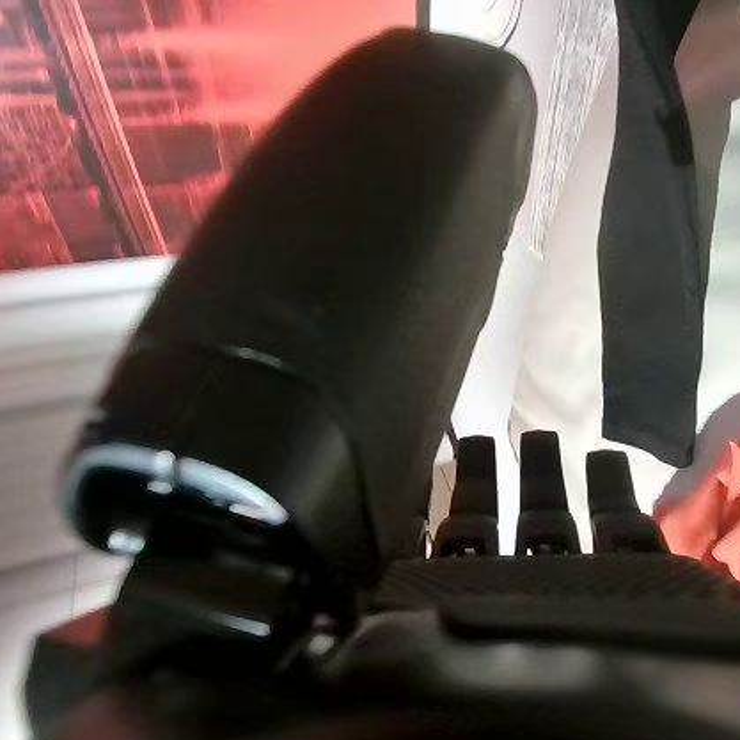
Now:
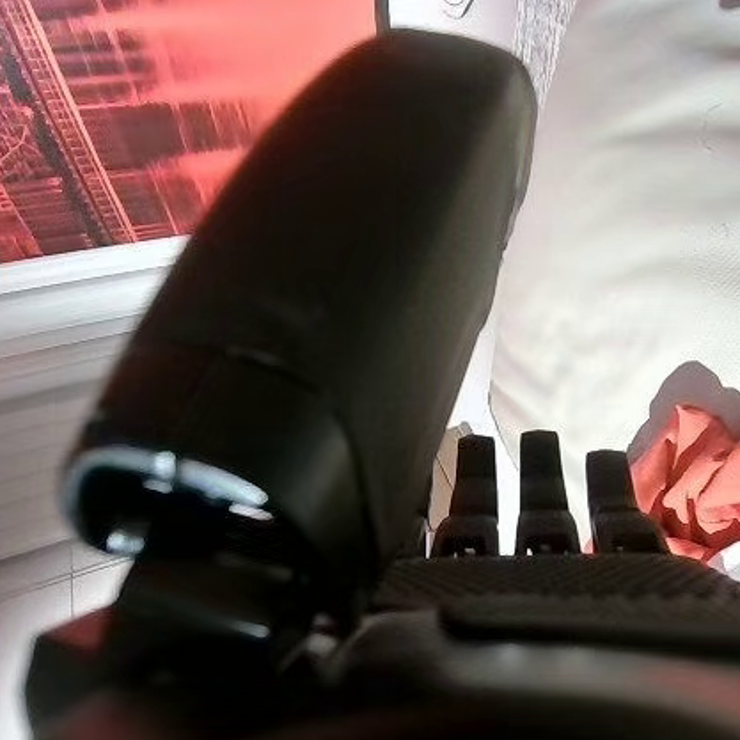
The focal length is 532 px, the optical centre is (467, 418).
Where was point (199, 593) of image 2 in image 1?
on the gripper
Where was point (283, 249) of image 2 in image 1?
on the gripper
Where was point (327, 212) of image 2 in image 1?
on the gripper
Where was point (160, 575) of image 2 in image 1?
on the gripper
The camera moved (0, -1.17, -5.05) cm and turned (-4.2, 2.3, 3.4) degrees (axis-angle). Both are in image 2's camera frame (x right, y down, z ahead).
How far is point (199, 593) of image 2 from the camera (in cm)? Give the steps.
Same point in image 1: it moves with the camera, so can't triangulate
Depth ≈ 4.9 cm
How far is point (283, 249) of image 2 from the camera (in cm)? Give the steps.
Same point in image 1: it moves with the camera, so can't triangulate
Depth ≈ 5.1 cm
